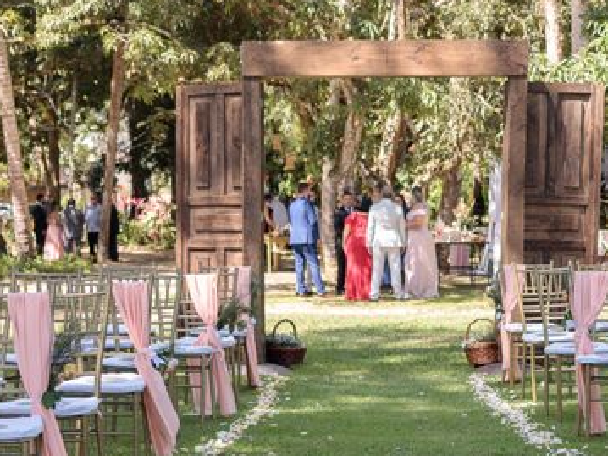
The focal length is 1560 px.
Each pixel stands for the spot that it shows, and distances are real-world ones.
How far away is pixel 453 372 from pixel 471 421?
314 cm

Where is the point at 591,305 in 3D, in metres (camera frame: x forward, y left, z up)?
(9.51, -1.76, -0.48)

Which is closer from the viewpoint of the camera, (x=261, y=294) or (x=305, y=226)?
(x=261, y=294)

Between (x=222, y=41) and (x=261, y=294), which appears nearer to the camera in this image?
(x=261, y=294)

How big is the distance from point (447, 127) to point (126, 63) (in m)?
5.68

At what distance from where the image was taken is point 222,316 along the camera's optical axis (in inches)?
445

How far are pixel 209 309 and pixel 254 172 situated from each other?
113 inches

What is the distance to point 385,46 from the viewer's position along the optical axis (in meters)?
13.2

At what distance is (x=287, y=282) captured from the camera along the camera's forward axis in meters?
24.7

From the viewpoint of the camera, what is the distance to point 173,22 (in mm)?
23929

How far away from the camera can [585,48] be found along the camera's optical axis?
19.9m

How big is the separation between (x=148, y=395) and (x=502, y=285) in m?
5.55

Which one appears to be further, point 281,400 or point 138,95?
point 138,95

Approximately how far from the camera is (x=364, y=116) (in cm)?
2284

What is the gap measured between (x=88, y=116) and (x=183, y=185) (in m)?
22.3

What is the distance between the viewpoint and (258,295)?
13458 millimetres

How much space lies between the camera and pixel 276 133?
3001 cm

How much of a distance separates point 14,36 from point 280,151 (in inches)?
363

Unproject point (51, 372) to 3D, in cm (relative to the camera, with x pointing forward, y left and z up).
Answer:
(636, 102, -58)

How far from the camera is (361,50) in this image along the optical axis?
13.2 meters

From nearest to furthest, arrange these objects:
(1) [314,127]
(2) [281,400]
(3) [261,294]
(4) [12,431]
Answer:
(4) [12,431] → (2) [281,400] → (3) [261,294] → (1) [314,127]

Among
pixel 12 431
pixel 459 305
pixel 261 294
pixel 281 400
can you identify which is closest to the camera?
pixel 12 431

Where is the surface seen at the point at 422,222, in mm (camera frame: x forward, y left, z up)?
(21180, -1609, 69)
